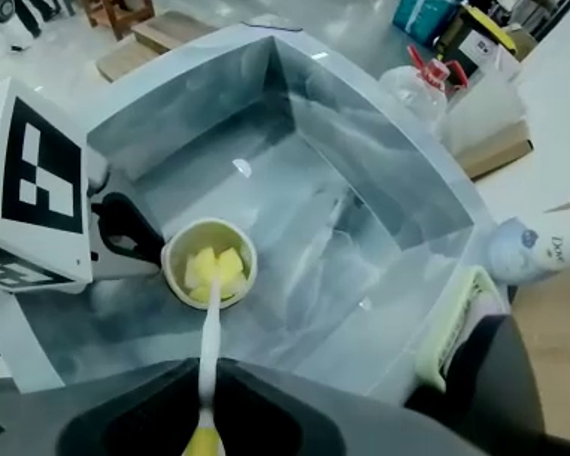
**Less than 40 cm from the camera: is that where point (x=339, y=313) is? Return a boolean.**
true

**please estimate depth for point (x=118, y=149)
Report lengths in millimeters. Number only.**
200

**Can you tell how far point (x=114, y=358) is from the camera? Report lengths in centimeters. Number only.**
19.6

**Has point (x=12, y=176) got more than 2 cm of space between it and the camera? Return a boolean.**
true

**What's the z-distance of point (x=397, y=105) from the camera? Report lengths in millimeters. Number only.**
266

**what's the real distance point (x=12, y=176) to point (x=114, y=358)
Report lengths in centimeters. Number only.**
26.9

